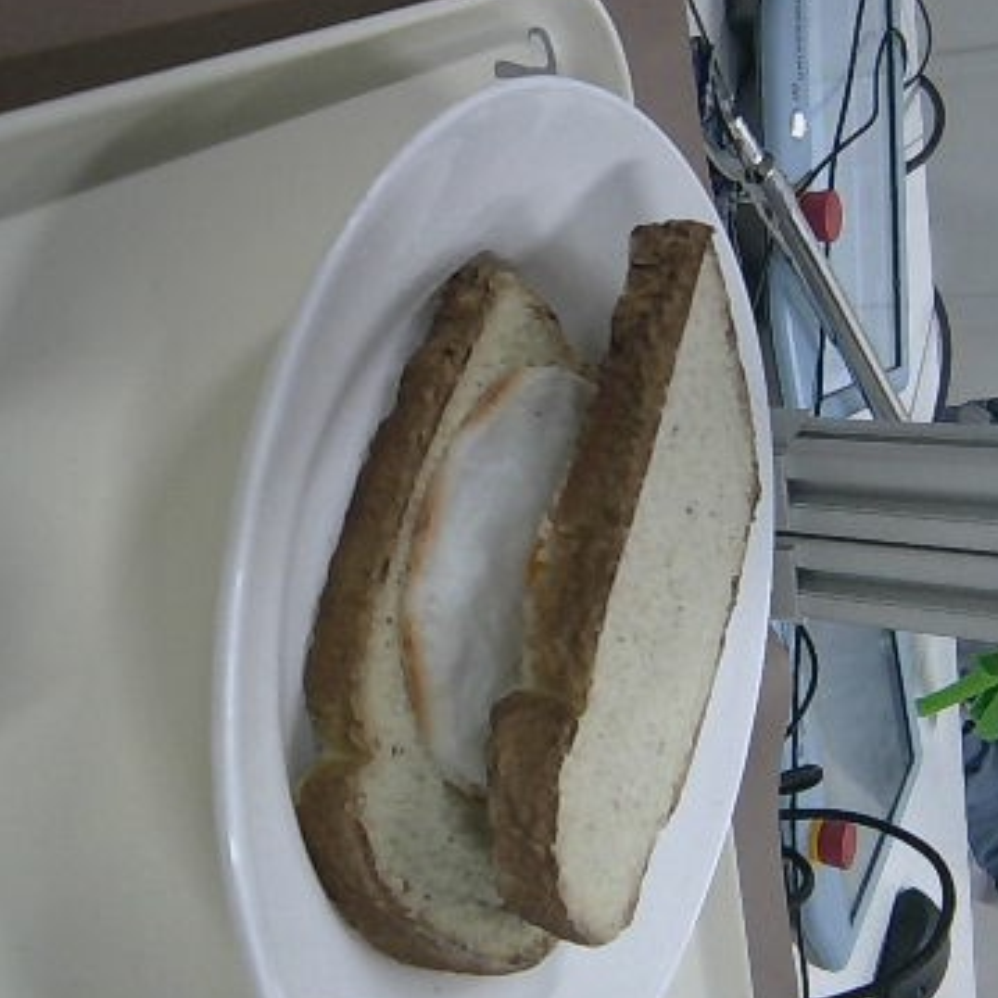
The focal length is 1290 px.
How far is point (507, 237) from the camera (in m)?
0.278
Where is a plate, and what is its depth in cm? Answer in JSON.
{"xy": [540, 170], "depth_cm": 27.4}
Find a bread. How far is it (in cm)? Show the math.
Pixel: (646, 532)
Edge pixels: (543, 927), (716, 259)
Size in pixels = √((716 - 543)² + (927 - 259)²) = 690 px
True size ≈ 14.1 cm
Distance = focal length · true size / size in pixels = 1290 · 14.1 / 690 = 26.4 cm
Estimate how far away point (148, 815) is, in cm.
22.7
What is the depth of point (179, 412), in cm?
22.9
